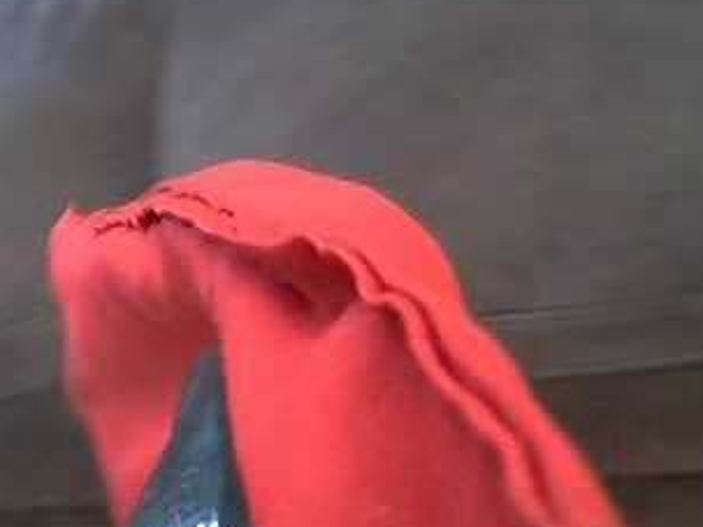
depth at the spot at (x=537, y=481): 0.09 m.
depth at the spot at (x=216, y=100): 0.56 m.
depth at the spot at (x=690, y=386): 0.48 m.
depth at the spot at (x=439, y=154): 0.50 m.
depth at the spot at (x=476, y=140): 0.49 m.
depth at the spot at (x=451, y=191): 0.49 m.
